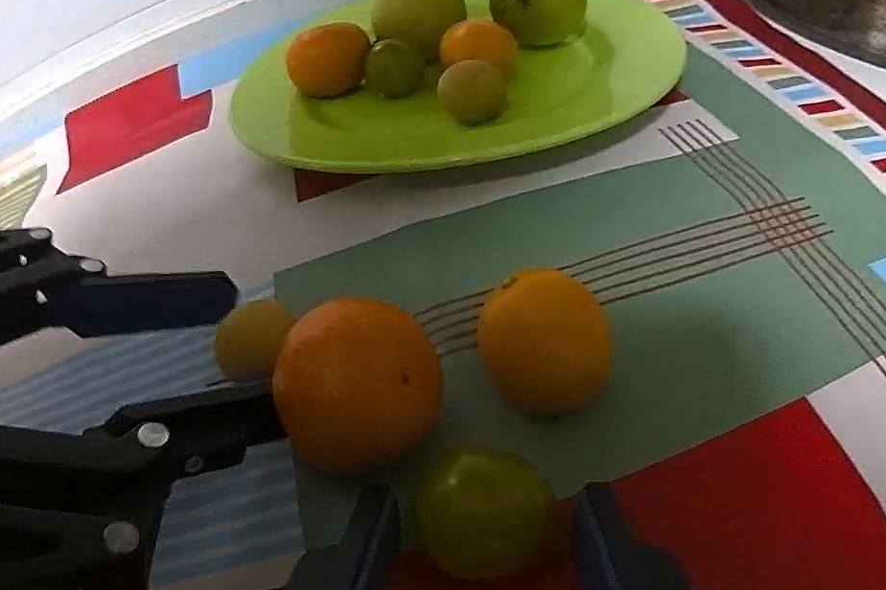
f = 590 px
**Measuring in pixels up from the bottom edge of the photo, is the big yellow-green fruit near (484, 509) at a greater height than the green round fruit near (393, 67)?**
no

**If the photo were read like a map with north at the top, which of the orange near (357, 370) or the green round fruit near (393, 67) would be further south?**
the orange

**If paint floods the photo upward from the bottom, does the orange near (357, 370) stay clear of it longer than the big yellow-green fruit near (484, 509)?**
yes

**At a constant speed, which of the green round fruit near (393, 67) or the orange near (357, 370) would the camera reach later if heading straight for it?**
the green round fruit

